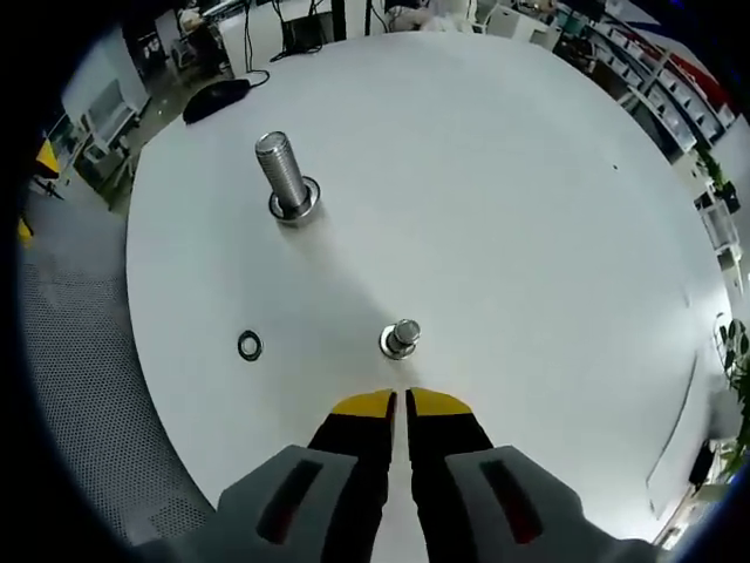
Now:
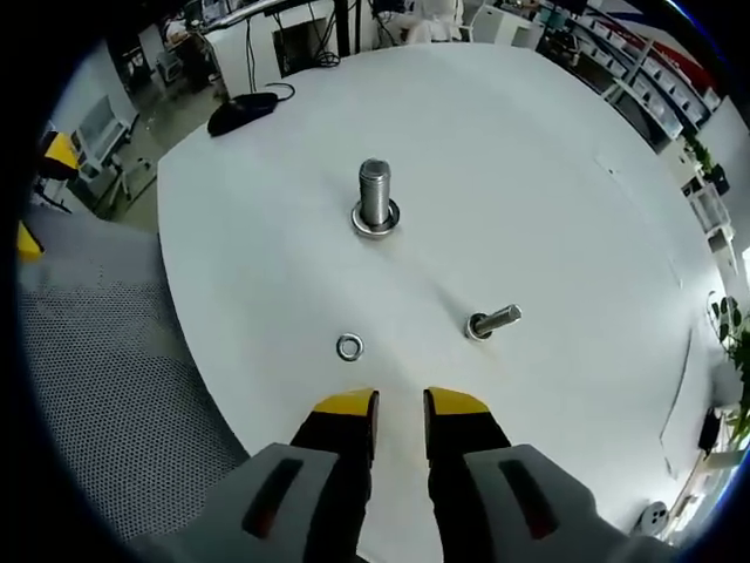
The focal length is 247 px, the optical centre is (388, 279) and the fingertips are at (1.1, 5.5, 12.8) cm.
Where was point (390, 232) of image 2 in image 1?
[311, 219]
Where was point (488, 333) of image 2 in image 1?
[408, 350]
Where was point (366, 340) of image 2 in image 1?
[266, 339]
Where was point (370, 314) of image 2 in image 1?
[275, 311]
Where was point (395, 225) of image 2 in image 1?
[312, 210]
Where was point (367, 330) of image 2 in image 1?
[269, 329]
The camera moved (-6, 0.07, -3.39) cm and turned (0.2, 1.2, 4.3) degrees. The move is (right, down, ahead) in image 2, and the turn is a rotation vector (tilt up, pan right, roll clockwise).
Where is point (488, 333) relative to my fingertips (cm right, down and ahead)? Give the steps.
Match in image 1: (408, 350)
Lens distortion: too large to triangulate
Depth ≈ 16.6 cm
Right of the camera ≈ 7.3 cm
Down from the camera ≈ 3.9 cm
From the fingertips = (right, down, depth) - fingertips = (7.3, 3.9, 16.6) - (1.1, 5.5, 12.8) = (6.2, -1.6, 3.8) cm
Between the fingers? no
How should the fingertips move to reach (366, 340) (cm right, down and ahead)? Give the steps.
Match in image 1: (266, 339)
Lens distortion: too large to triangulate
Depth ≈ 17.0 cm
Right of the camera = (x - centre x) · depth / focal length = (366 - 388) · 17.0 / 247 = -1.5 cm
Down from the camera = (y - centre y) · depth / focal length = (340 - 279) · 17.0 / 247 = 4.2 cm
From the fingertips = (right, down, depth) - fingertips = (-1.5, 4.2, 17.0) - (1.1, 5.5, 12.8) = (-2.6, -1.3, 4.2) cm
Between the fingers? no
